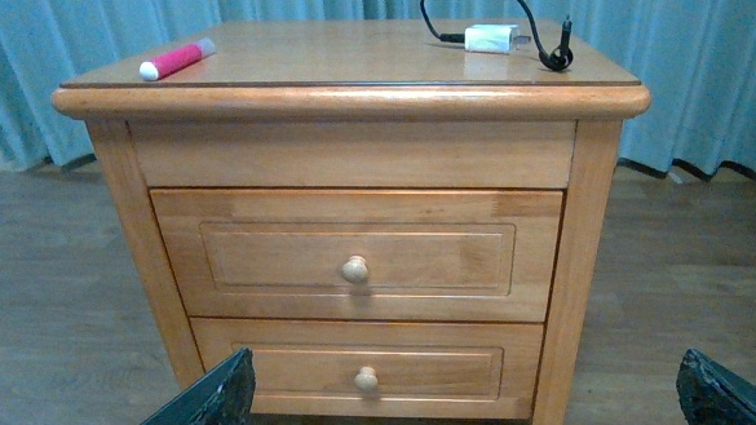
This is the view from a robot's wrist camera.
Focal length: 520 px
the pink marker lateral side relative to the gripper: Left
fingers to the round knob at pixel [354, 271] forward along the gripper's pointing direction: 333 mm
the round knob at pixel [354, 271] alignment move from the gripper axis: Left: 65 mm, down: 194 mm
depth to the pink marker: 440 mm
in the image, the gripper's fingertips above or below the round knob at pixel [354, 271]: Below
